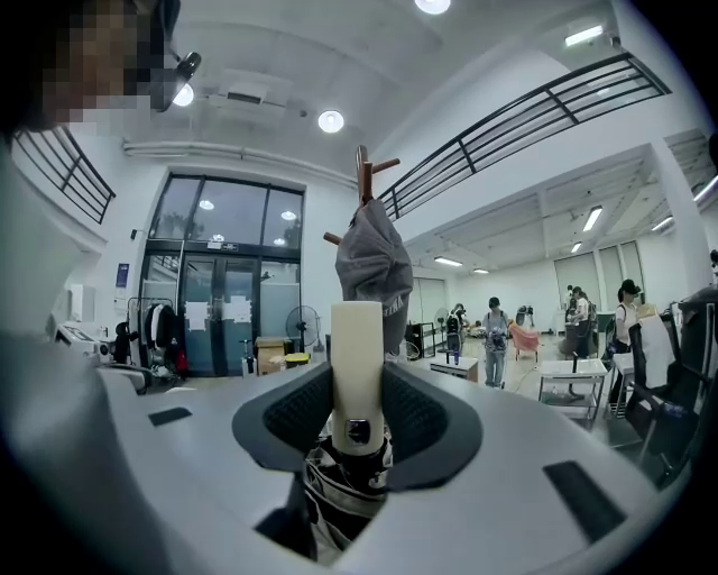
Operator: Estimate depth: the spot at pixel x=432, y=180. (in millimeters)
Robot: around 2335 millimeters
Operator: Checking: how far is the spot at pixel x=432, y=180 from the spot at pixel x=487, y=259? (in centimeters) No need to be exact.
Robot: around 336 centimeters
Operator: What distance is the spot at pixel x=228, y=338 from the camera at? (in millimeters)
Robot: around 2793 millimeters
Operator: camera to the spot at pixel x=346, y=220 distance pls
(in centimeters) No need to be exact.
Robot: around 421 centimeters
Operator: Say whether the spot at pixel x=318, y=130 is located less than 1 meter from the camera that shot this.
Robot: no
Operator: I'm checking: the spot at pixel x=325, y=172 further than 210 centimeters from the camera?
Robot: yes
